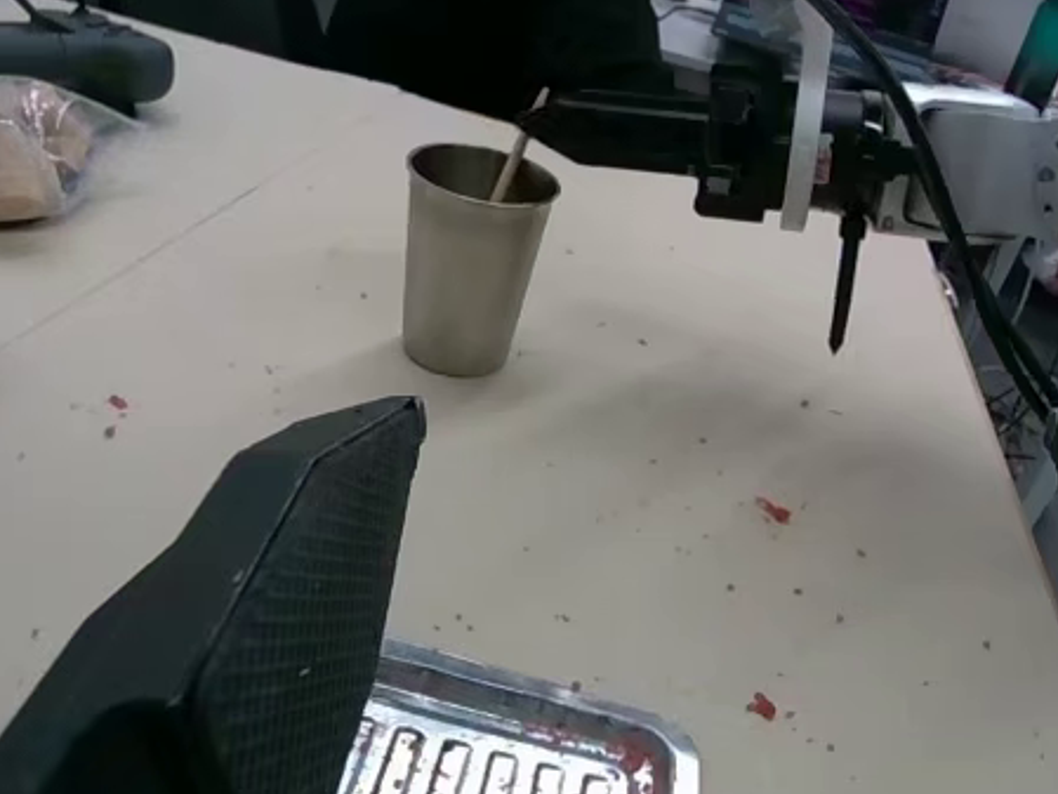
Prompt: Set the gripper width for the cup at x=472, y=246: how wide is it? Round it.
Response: 2 inches.

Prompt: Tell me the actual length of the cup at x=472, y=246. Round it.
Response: 4 inches.

